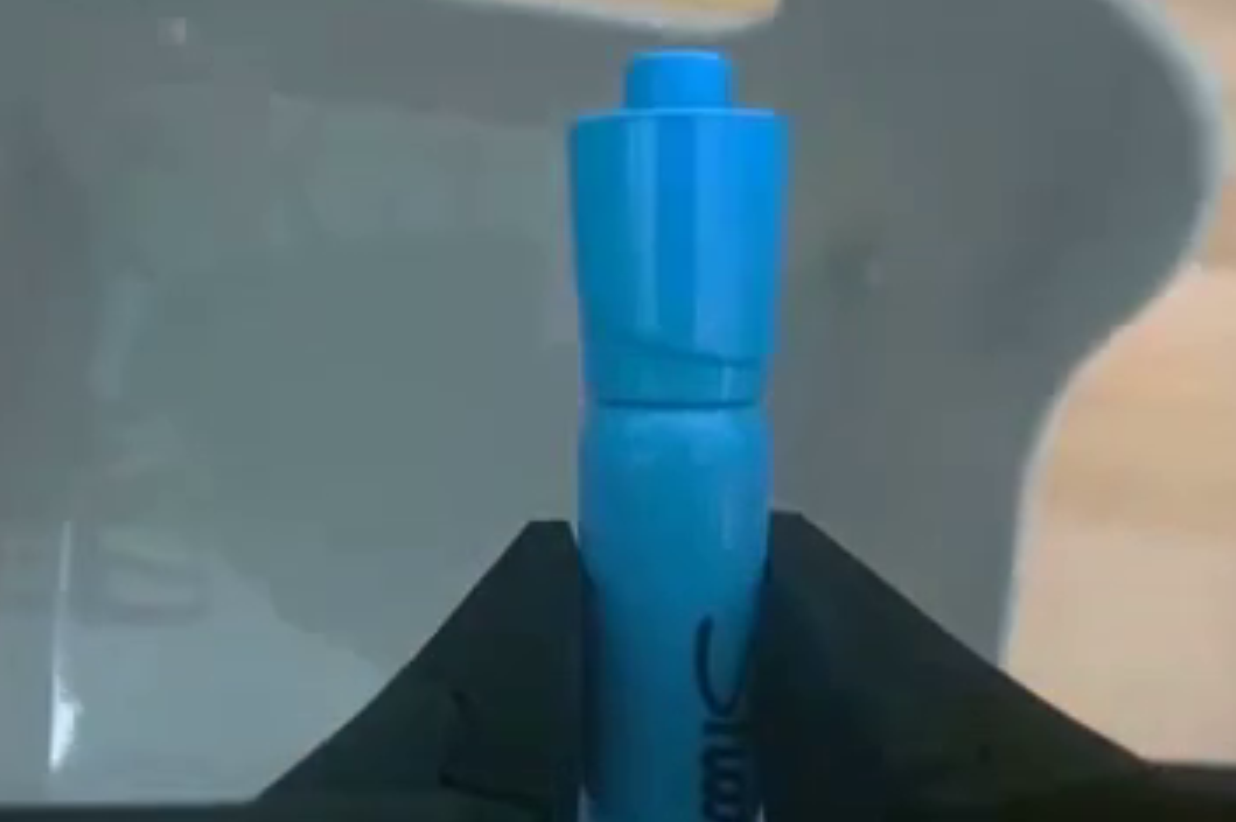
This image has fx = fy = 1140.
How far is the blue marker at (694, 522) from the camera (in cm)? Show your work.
True size ≈ 1.5 cm
Edges: (575, 522), (768, 522)
Size in pixels = 768 − 575 = 193 px
Depth = focal length × true size / size in pixels = 1140 × 1.5 / 193 = 8.9 cm
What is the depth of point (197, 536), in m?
0.172
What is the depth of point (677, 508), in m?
0.088
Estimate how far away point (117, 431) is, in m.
0.170
